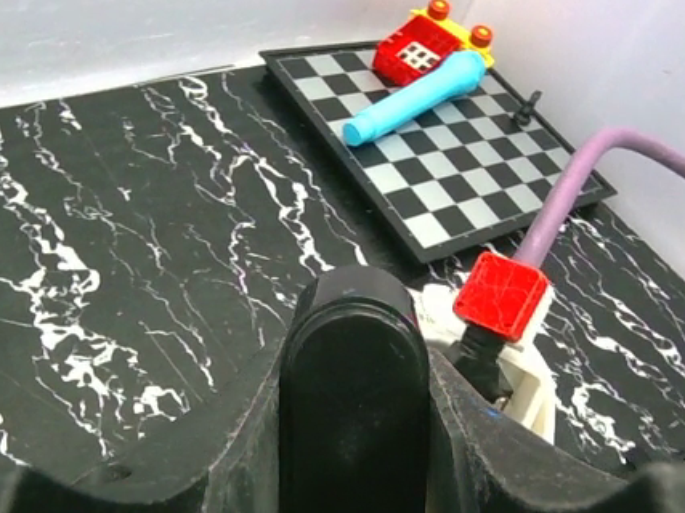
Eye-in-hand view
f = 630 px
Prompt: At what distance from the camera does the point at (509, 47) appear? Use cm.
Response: The depth is 85.1 centimetres.

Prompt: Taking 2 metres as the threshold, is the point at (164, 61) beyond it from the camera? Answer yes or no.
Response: no

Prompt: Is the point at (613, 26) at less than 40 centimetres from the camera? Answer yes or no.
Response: no

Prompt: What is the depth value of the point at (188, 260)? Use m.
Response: Looks like 0.526 metres.

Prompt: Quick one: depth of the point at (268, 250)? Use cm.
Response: Close to 55.7 centimetres.

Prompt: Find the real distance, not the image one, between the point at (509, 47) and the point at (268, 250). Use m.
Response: The distance is about 0.497 metres.

